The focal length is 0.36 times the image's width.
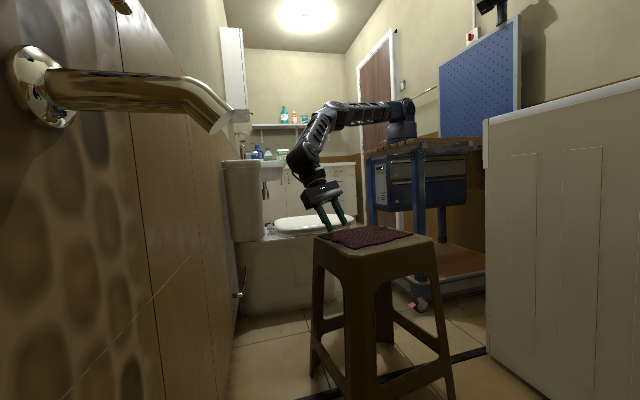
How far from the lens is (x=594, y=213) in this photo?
1.914 feet

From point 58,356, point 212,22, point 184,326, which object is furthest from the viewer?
point 212,22

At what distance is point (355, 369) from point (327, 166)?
2.778 metres

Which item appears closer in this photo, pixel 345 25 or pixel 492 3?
pixel 492 3

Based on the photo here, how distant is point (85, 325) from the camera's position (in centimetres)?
22.2

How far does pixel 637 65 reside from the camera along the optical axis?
93.0cm

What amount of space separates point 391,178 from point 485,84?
2.437ft

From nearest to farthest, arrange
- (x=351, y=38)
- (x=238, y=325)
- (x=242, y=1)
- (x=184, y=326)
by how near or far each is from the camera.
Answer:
(x=184, y=326) → (x=238, y=325) → (x=242, y=1) → (x=351, y=38)

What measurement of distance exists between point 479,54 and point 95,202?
6.027 ft

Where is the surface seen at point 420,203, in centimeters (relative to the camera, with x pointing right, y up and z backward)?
(46.7, -1.6, -115.8)

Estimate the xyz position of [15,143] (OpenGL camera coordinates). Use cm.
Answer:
(-21.0, 3.9, -17.2)

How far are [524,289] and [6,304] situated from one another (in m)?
1.035

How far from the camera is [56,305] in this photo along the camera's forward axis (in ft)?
0.635

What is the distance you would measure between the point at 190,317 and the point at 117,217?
332 mm

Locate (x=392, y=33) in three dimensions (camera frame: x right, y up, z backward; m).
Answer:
(0.684, 1.571, -2.351)

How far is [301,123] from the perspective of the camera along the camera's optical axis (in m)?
3.452

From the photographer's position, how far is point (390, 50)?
238.3 cm

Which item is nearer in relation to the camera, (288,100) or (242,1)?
(242,1)

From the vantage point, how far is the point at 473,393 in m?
0.767

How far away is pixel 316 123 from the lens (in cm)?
89.5

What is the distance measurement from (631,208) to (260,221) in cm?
114.7

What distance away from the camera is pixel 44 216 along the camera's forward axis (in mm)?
190

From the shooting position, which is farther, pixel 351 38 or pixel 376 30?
pixel 351 38
